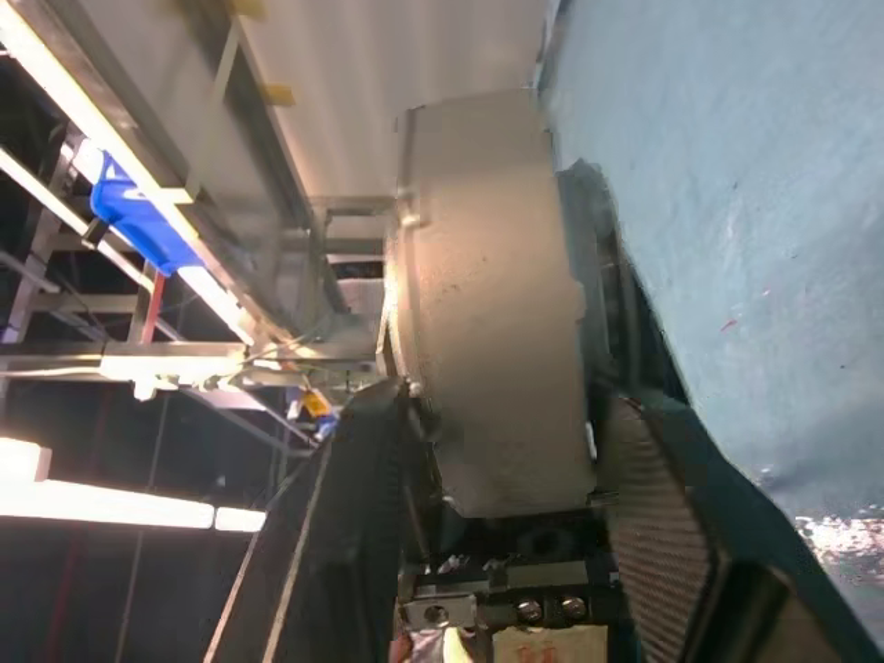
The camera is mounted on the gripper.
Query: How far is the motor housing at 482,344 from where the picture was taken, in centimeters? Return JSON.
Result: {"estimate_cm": 8.7}
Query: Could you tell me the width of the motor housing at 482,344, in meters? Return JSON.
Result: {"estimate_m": 0.031}
